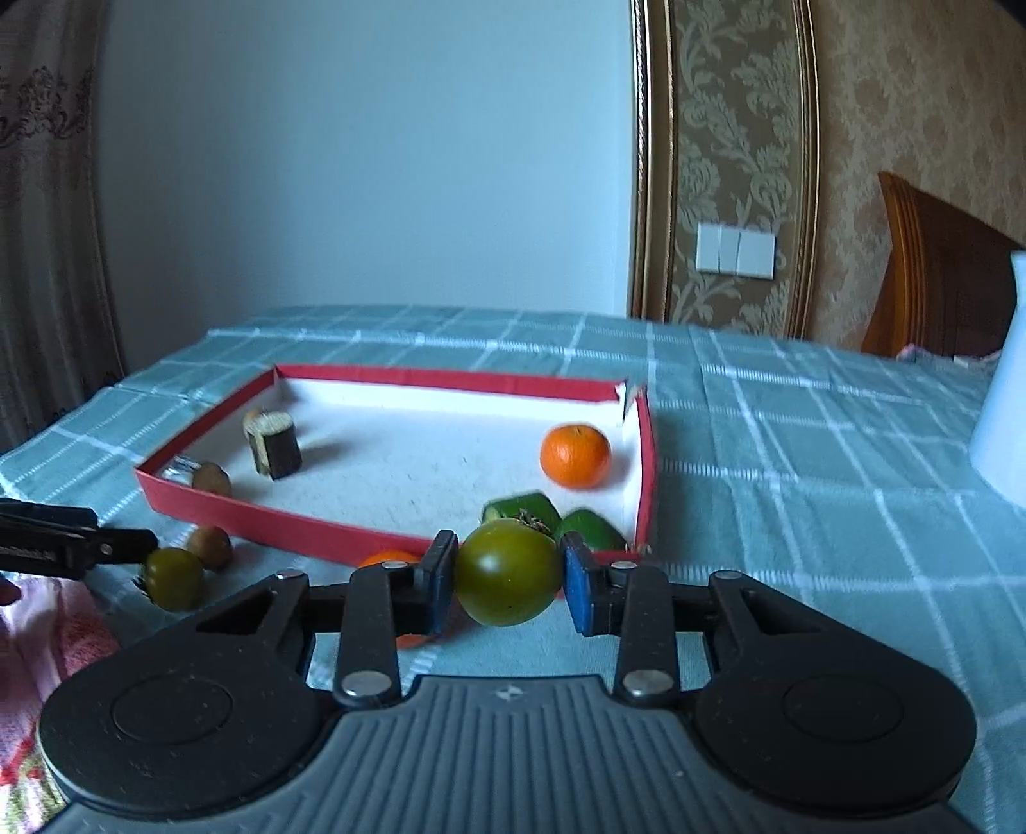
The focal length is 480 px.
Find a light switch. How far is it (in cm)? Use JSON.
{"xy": [756, 253], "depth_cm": 80.3}
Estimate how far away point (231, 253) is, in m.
0.87
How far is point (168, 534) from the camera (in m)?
0.25
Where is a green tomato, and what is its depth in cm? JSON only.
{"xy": [507, 577], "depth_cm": 12.0}
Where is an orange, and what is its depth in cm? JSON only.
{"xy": [575, 455], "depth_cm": 28.2}
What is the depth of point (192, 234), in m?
0.84
